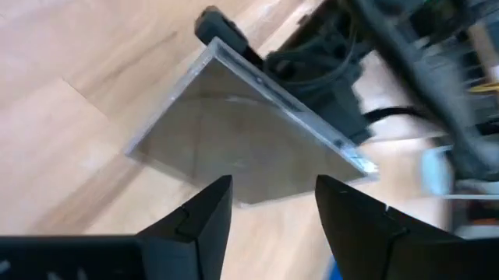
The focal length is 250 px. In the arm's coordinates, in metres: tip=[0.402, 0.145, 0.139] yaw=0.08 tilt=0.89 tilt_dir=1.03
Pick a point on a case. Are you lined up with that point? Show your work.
Case: at (242, 140)
Where the gripper would land if lowered straight down: (170, 204)
Offset right in the image ≈ 0.014 m
Offset up in the image ≈ 0.036 m
Image right, in the arm's axes = (cos(yaw), sin(yaw)) = (cos(0.08), sin(0.08)) = (0.997, 0.080)
Image up, in the arm's axes = (-sin(yaw), cos(yaw)) = (-0.080, 0.997)
Move = offset right × image right + offset up × image up = 0.014 × (0.997, 0.080) + 0.036 × (-0.080, 0.997) = (0.011, 0.037) m
New position = tip + move = (0.402, 0.145) + (0.011, 0.037) = (0.413, 0.182) m
Distance to move = √(0.011² + 0.037²) = 0.039 m
Lined up (within 0.02 m)? 0.039 ≥ 0.02, so no
